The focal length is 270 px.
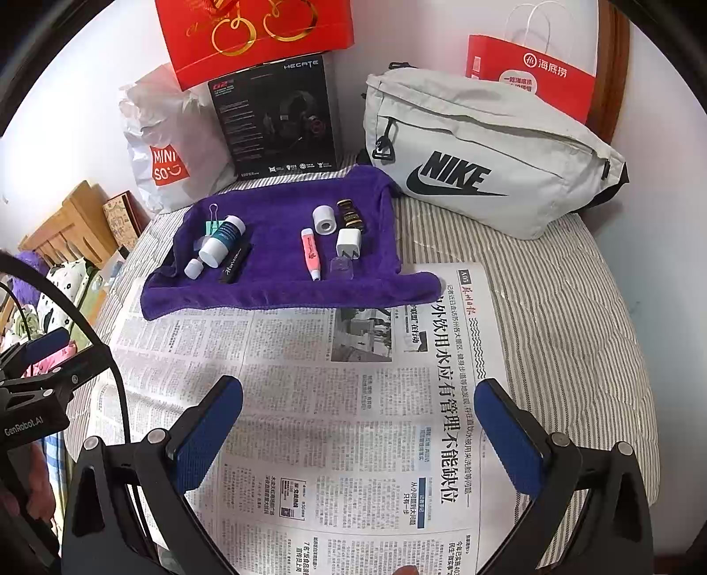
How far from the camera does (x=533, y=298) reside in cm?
28.7

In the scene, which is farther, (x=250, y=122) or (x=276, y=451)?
(x=250, y=122)

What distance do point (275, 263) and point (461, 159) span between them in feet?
0.93

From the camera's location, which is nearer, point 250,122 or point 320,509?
point 320,509

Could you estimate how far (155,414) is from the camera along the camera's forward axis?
0.23 m

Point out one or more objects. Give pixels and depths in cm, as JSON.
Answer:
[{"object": "pink highlighter", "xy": [312, 254], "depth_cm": 32.9}]

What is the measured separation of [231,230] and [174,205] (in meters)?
0.25

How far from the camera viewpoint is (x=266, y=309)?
1.011 feet

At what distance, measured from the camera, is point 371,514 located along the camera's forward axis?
17.9cm

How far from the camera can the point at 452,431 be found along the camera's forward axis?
212 millimetres

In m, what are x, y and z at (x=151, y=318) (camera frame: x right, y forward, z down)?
(-0.303, 0.312, 0.025)

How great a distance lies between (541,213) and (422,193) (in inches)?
6.98

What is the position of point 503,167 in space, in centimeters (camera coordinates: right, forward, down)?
(18.4, 28.2, -17.1)

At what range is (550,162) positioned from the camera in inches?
9.70

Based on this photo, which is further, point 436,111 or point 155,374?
point 436,111

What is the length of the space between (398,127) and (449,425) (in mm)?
375

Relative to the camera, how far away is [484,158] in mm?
291

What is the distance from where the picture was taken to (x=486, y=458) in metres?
0.20
